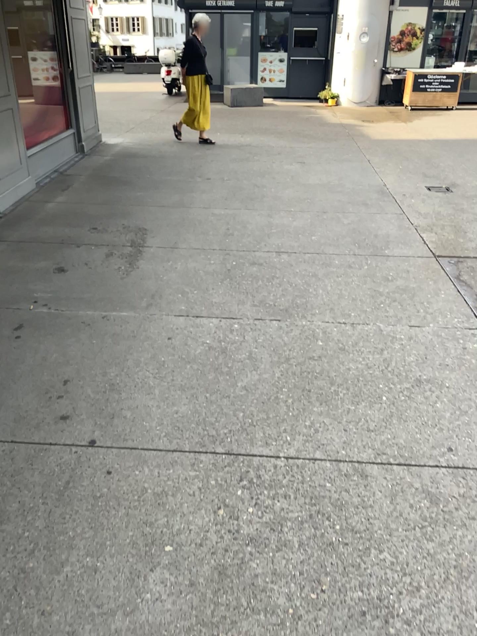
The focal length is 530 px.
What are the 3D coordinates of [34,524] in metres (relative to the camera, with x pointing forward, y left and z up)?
(1.74, 0.66, -0.70)

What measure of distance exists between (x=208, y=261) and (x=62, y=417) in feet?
6.09

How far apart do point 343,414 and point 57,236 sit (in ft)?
9.56

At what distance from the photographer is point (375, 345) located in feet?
9.19

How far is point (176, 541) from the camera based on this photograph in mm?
1690

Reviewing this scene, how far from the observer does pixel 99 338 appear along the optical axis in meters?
2.82

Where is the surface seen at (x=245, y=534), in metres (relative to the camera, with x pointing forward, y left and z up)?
(1.72, -0.03, -0.72)

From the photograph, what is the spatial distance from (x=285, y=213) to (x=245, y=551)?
142 inches

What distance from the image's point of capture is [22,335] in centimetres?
284

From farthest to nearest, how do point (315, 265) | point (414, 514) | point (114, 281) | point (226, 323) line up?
point (315, 265) > point (114, 281) > point (226, 323) > point (414, 514)

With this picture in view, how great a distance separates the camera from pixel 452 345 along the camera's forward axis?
2807 mm

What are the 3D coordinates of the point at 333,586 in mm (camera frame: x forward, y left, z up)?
(1563, -280, -808)

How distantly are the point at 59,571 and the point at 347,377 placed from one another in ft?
4.87

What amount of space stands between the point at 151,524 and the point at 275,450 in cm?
57

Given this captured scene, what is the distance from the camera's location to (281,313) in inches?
123

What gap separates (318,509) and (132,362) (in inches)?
47.3

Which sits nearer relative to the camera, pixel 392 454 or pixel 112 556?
pixel 112 556

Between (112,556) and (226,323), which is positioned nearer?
(112,556)

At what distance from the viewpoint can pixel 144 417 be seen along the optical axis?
7.35 ft

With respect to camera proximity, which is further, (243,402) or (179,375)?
(179,375)

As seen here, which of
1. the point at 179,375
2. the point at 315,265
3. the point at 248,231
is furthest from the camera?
the point at 248,231

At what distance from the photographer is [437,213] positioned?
4.77m

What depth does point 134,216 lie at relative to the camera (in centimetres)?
473
